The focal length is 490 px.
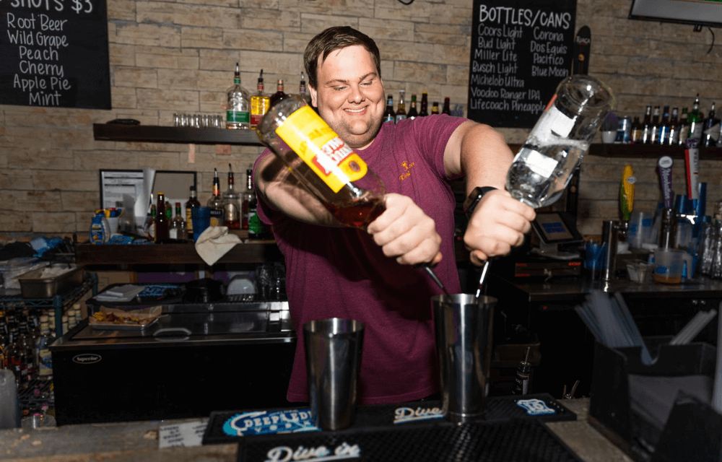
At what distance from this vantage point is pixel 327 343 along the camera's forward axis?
2.21 ft

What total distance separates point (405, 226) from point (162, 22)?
2463mm

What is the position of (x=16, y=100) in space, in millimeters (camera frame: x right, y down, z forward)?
(-1793, -679, 2557)

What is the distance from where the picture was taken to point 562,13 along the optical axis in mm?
3027

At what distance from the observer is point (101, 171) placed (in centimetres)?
269

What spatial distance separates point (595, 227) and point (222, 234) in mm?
2367

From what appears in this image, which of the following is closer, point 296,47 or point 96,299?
point 96,299

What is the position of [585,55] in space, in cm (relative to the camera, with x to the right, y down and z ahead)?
(141, -111, 309)

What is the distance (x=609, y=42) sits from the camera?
3.12m

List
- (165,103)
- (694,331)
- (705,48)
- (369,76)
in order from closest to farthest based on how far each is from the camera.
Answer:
(694,331) < (369,76) < (165,103) < (705,48)

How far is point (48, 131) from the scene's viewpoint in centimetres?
262

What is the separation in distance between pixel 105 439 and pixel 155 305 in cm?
159

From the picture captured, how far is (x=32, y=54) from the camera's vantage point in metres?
2.53

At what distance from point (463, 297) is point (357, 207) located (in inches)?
9.3

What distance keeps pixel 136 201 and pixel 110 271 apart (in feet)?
1.37

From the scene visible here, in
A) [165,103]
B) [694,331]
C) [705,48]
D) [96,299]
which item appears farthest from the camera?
[705,48]

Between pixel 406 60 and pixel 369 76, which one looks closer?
pixel 369 76

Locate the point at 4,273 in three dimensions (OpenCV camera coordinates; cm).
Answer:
(-163, 20, 225)

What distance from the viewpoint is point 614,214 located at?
327 centimetres

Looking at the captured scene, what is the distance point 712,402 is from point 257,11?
8.90 ft

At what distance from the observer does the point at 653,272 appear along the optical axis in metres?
2.75

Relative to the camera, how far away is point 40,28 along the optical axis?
2523mm

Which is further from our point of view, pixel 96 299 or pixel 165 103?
pixel 165 103
